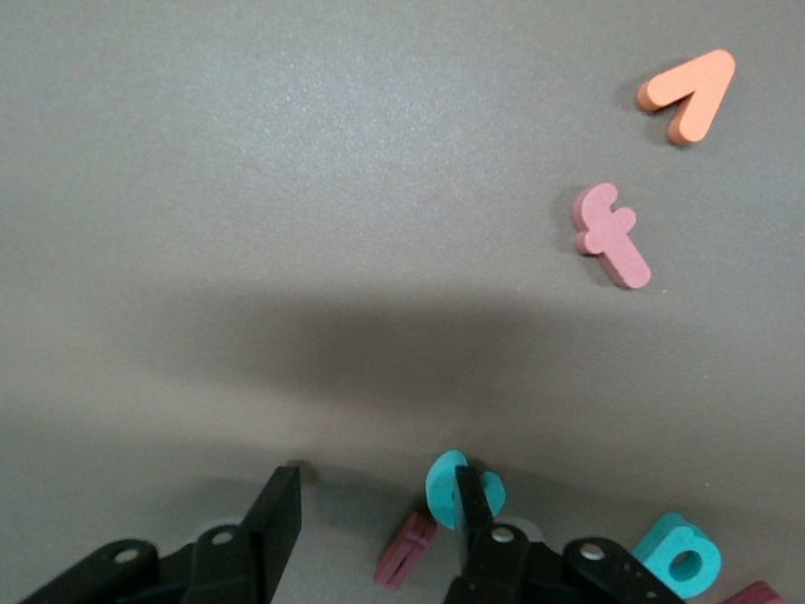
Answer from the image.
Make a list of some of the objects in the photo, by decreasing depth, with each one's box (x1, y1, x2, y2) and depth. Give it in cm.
- dark red foam piece: [374, 512, 438, 590]; 15.7 cm
- pink foam letter: [574, 182, 652, 288]; 14.3 cm
- orange foam number: [638, 49, 736, 145]; 13.7 cm

